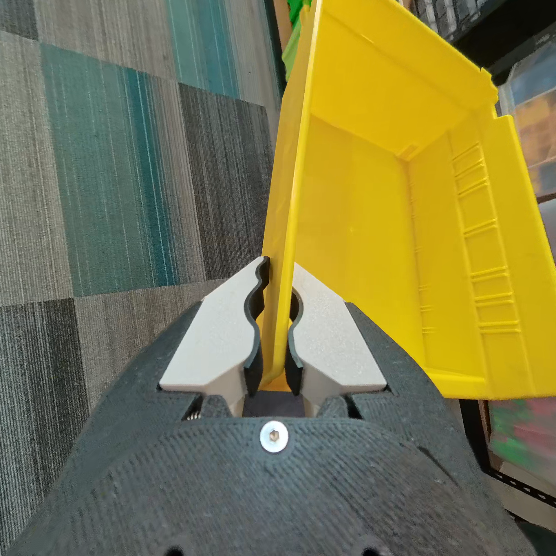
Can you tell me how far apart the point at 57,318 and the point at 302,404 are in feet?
3.194

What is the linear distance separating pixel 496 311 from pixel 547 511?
98.6cm

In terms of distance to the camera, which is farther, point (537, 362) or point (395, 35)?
point (395, 35)

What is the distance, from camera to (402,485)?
0.043m

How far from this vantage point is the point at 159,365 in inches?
2.73

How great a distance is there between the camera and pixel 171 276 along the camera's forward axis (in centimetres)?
97.5

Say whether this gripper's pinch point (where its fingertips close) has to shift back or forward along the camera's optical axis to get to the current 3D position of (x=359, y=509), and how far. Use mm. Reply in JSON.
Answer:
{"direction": "back", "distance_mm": 112}

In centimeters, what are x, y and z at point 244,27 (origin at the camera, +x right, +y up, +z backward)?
(-18.4, 137.4, -128.1)

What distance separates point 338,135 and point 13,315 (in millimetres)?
1054

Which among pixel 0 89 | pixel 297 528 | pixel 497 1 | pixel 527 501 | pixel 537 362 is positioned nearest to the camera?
pixel 297 528

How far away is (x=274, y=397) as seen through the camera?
1.000 meters

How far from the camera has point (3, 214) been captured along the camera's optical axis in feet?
2.441

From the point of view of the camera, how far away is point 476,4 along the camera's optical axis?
641 millimetres

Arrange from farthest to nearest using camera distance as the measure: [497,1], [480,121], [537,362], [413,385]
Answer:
[497,1]
[480,121]
[537,362]
[413,385]

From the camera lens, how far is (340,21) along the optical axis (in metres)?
0.192

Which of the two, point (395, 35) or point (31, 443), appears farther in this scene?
point (31, 443)

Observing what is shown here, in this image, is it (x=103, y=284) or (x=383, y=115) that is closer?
(x=383, y=115)

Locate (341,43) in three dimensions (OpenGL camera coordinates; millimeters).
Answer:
(56, 205, -204)

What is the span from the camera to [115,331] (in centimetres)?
86.2

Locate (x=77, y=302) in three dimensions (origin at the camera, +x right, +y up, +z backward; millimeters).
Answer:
(-700, -85, -816)

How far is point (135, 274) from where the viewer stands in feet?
2.988

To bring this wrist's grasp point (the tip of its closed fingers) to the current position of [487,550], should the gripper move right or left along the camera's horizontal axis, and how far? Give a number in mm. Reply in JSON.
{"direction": "right", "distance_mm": 33}

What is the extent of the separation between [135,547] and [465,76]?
0.358 metres

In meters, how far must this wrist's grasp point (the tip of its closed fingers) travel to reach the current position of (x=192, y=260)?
0.950

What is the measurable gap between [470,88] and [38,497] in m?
1.366

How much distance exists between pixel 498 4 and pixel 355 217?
0.835m

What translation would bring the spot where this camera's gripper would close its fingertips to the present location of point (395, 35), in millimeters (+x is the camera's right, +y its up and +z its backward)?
(100, 192, -46)
